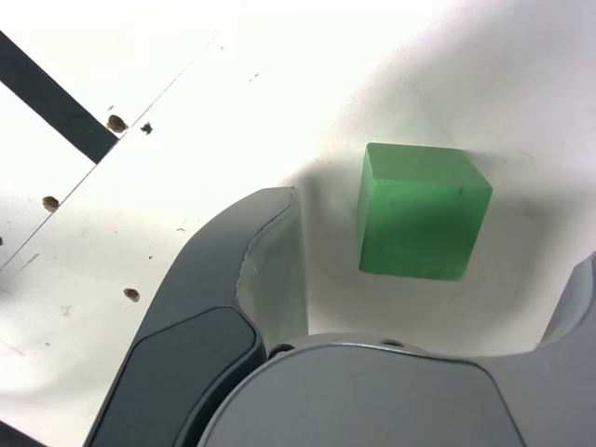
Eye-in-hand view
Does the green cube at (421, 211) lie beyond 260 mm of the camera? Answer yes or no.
no
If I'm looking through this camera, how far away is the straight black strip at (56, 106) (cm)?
16 cm
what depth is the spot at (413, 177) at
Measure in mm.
120 mm
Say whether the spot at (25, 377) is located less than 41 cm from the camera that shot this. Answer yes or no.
yes
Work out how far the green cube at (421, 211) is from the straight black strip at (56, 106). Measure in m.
0.16 m
